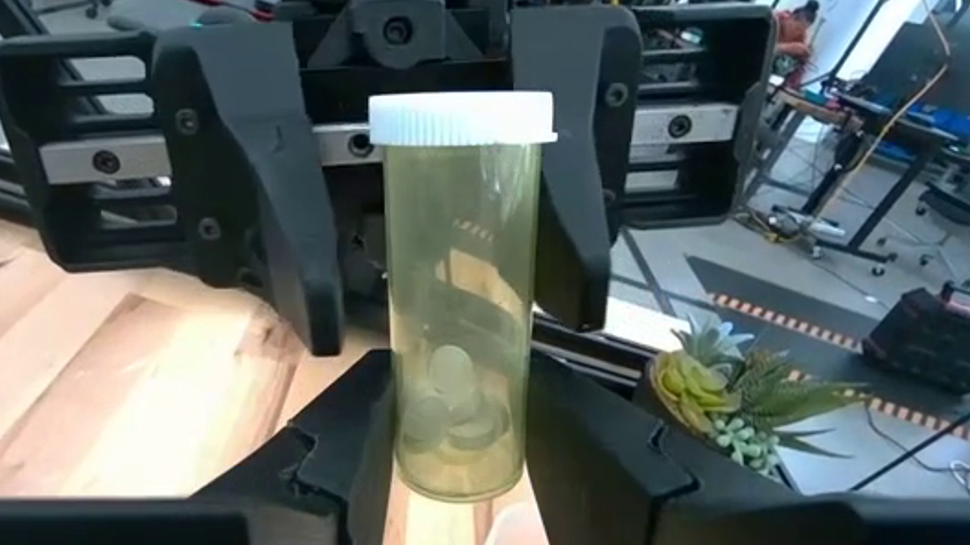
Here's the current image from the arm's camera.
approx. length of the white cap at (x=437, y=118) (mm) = 25
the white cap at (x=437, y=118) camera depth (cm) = 8
